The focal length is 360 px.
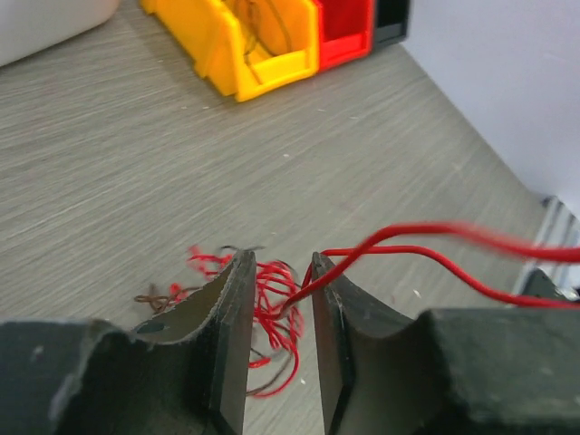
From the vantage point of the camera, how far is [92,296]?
8.98 inches

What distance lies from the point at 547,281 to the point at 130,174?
0.51m

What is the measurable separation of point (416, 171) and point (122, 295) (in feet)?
1.20

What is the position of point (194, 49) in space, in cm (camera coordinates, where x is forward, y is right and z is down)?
(34.5, -9.4, -16.6)

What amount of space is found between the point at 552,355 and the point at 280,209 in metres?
0.30

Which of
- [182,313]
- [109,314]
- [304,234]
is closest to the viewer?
[182,313]

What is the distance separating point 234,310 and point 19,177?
0.768ft

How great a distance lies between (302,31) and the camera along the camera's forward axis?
0.37m

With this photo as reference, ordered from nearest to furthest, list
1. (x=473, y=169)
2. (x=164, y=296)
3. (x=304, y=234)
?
(x=164, y=296), (x=304, y=234), (x=473, y=169)

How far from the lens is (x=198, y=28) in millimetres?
325

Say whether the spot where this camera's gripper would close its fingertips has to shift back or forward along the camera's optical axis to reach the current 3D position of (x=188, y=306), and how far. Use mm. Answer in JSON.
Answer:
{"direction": "back", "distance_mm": 61}

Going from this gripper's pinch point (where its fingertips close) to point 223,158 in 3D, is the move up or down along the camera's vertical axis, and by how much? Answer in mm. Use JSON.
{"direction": "up", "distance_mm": 74}

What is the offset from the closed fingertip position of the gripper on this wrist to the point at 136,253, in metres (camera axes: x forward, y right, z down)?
(0.103, -0.107, 0.006)

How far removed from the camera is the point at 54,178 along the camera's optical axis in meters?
0.25

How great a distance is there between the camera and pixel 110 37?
32.5 cm

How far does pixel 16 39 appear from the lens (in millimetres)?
249

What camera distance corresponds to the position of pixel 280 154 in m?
0.36

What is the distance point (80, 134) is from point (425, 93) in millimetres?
490

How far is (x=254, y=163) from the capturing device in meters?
0.34

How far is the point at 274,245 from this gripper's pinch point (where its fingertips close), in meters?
0.16

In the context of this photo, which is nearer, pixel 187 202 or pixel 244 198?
pixel 187 202

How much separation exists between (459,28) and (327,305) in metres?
0.64

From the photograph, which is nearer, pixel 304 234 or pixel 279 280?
pixel 279 280

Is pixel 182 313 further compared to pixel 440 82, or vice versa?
pixel 440 82

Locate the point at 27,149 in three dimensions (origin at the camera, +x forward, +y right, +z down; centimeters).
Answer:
(25.0, -18.7, -4.9)

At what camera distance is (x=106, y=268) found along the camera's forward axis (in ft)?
0.79

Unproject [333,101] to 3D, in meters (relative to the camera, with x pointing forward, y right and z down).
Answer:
(0.438, 0.052, -0.146)
